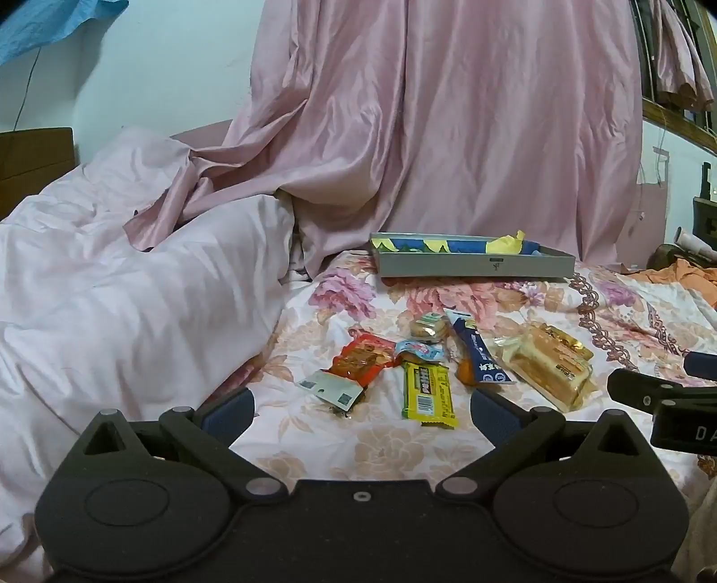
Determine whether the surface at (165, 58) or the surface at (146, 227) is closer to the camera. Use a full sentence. Between the surface at (165, 58) and the surface at (146, 227), the one closer to the camera is the surface at (146, 227).
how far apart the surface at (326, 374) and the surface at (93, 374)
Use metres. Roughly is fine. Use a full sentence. Between the surface at (326, 374) and the surface at (93, 374), the distance is 0.25 m.
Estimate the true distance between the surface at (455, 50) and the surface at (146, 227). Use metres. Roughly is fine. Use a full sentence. The segment joining the surface at (455, 50) and the surface at (146, 227) has a length of 0.84 m.
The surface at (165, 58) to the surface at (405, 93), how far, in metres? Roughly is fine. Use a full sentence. The straight-line distance between the surface at (165, 58) and the surface at (405, 93) is 0.82 m.
